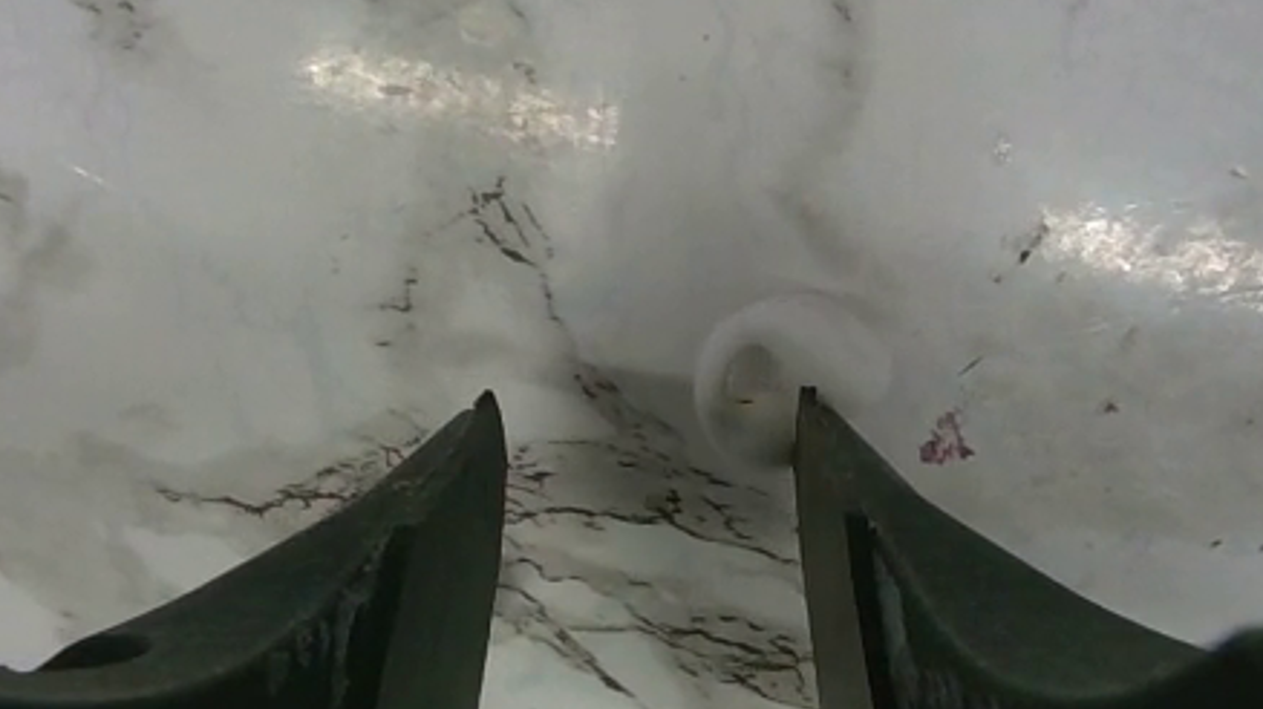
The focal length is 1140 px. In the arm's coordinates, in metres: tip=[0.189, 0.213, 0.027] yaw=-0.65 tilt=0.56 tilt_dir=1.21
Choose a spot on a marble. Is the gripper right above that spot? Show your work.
Marble: at (330, 15)
Spot straight below the gripper: (671, 387)
Offset right in the image ≈ -0.045 m
Offset up in the image ≈ 0.053 m
Image right, in the arm's axes = (cos(yaw), sin(yaw)) = (cos(-0.65), sin(-0.65)) = (0.796, -0.605)
Image up, in the arm's axes = (-sin(yaw), cos(yaw)) = (0.605, 0.796)
Move = offset right × image right + offset up × image up = -0.045 × (0.796, -0.605) + 0.053 × (0.605, 0.796) = (-0.004, 0.069) m
New position = tip + move = (0.189, 0.213) + (-0.004, 0.069) = (0.185, 0.282) m
Distance to move = √((-0.004)² + 0.069²) = 0.069 m
Lined up (within 0.02 m)? 0.069 ≥ 0.02, so no
